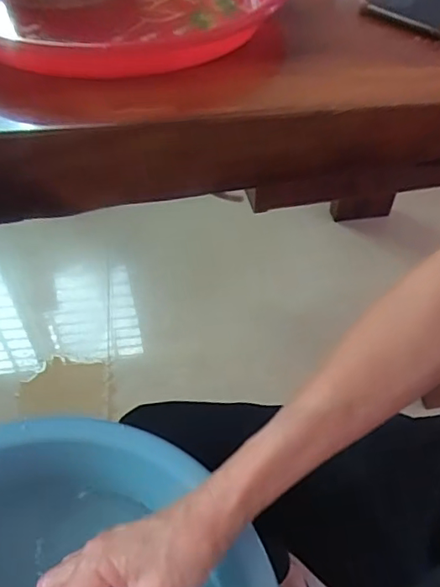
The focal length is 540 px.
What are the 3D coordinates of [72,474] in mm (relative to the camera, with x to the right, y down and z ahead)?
(-120, 148, 442)

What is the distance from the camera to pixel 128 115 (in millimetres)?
378

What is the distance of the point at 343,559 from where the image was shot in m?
0.41

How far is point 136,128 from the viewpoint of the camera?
373 millimetres

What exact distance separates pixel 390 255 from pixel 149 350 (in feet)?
2.28

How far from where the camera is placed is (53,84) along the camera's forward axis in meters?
0.40

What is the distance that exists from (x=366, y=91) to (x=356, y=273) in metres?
1.05

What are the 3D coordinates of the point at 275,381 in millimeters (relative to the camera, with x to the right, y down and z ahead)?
(133, 211, 1276)

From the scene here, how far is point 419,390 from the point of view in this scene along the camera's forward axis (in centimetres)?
34.7

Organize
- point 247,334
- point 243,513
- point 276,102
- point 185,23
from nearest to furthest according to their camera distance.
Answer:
point 243,513 → point 276,102 → point 185,23 → point 247,334

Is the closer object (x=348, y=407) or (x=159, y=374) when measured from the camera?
(x=348, y=407)

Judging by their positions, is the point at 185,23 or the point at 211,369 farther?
the point at 211,369

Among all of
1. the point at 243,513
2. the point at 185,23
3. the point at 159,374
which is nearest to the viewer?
the point at 243,513

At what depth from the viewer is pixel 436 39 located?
1.531 feet

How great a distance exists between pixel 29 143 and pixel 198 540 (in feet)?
0.89

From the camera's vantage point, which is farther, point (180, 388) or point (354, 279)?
point (354, 279)

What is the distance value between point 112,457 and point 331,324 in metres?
1.01

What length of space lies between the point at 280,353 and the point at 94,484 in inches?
34.99

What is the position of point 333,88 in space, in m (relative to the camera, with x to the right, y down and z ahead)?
(0.085, -0.152, 0.408)

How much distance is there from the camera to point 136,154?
1.229 feet

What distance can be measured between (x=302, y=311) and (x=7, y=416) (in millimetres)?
722

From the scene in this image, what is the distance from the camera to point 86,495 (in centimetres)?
45.1

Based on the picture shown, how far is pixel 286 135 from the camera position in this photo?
38.7 centimetres
